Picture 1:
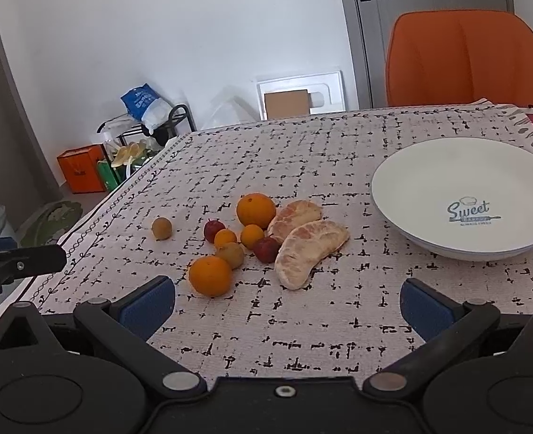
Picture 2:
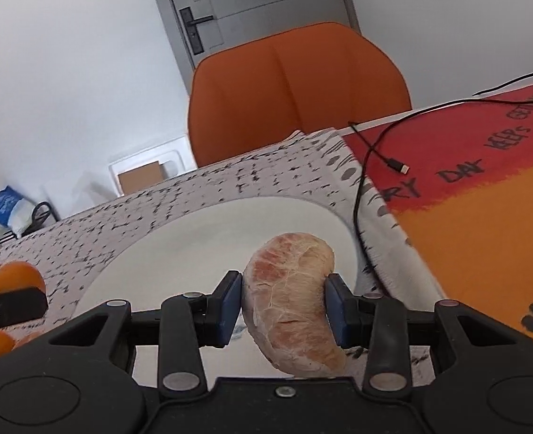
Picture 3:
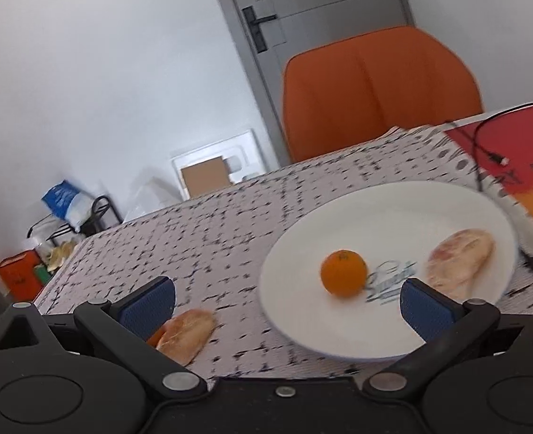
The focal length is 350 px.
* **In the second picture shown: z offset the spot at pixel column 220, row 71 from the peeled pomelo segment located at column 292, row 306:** 0.580 m
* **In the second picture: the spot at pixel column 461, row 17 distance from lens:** 0.724 m
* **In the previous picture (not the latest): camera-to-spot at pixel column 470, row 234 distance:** 0.231 m
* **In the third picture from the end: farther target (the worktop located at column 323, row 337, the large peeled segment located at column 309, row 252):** the large peeled segment
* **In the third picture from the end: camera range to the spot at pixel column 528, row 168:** 0.300 m
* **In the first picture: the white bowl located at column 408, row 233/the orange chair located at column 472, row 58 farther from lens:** the orange chair
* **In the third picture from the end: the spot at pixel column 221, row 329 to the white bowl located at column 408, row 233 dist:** 0.172 m
